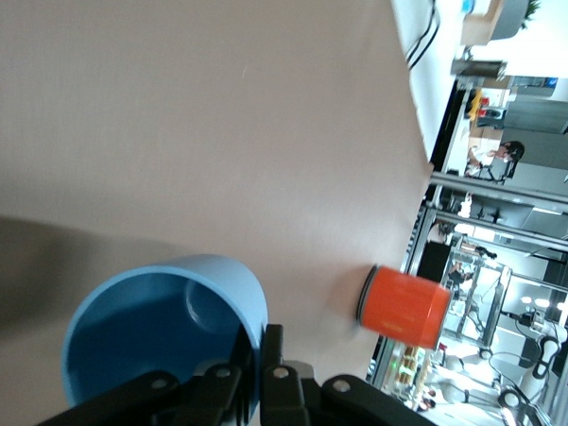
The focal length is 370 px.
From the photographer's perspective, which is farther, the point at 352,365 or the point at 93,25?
the point at 352,365

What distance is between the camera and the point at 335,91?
0.51 m

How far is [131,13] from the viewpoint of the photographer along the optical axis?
22.6 cm

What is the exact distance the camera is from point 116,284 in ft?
0.49

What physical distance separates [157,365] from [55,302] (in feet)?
0.31

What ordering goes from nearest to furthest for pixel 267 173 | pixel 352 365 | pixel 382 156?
pixel 267 173 < pixel 382 156 < pixel 352 365

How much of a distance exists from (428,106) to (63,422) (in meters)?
1.20

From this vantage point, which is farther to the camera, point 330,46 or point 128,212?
point 330,46

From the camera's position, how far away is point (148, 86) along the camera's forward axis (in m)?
0.25

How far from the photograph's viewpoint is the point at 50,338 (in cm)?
22.9

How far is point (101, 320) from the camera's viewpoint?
6.04 inches

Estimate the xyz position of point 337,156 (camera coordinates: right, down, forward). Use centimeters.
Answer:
(8.4, -8.9, 57.9)

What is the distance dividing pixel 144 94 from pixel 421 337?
86.9 cm

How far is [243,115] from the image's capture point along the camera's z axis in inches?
13.67

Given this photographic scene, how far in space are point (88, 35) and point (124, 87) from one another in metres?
0.03

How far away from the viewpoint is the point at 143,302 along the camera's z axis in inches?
7.28

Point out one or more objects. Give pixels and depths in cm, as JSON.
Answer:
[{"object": "cup", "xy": [157, 321], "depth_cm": 19.5}]

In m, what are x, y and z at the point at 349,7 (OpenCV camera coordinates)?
(0.086, -0.272, 0.487)
